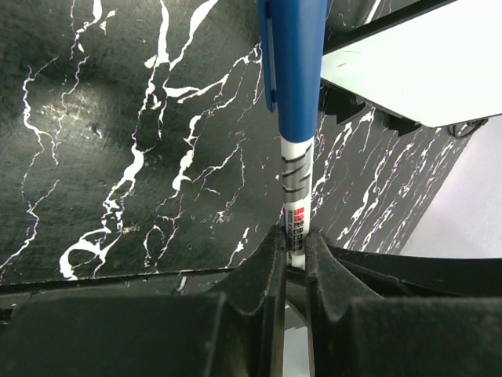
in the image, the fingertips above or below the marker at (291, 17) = below
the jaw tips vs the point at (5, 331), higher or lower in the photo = higher
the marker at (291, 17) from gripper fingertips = 10.0 cm
